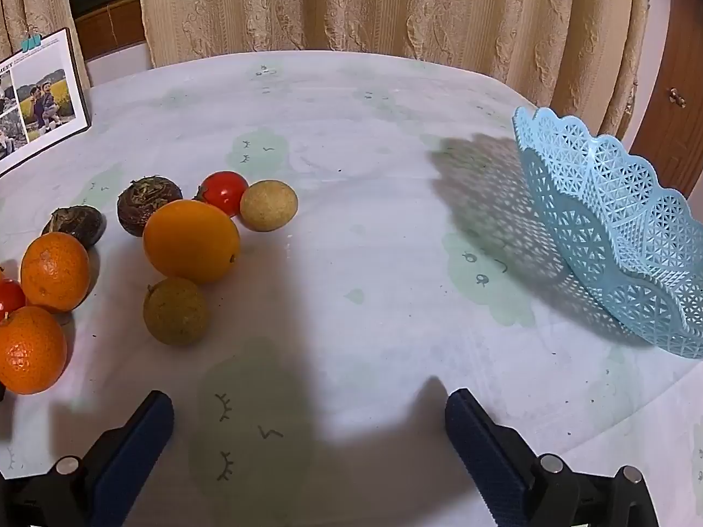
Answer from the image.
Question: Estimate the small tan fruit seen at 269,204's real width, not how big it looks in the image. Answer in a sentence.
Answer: A grasp on the small tan fruit seen at 269,204 requires a jaw opening of about 2.7 cm.

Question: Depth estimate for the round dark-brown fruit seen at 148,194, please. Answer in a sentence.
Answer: The round dark-brown fruit seen at 148,194 is at a depth of 15.8 cm.

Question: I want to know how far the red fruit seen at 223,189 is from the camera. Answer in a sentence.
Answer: The estimated depth of the red fruit seen at 223,189 from the camera is 15.6 cm.

